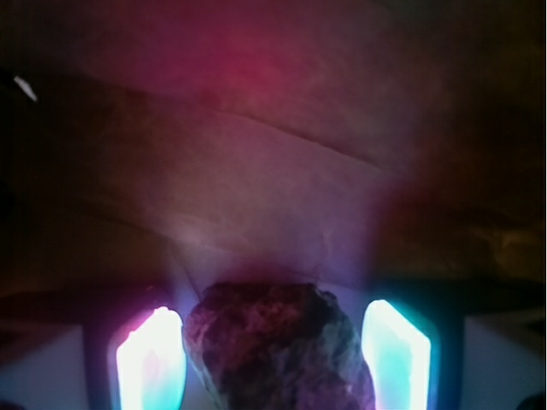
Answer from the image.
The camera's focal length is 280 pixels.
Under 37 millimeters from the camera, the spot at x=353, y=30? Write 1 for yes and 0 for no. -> 0
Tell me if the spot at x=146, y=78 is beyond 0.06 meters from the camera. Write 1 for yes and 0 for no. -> 1
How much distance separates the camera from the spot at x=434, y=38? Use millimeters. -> 84 millimeters
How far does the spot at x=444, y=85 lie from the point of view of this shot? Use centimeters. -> 8.5 centimeters
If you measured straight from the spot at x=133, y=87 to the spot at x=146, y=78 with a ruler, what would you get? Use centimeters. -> 0.5 centimeters
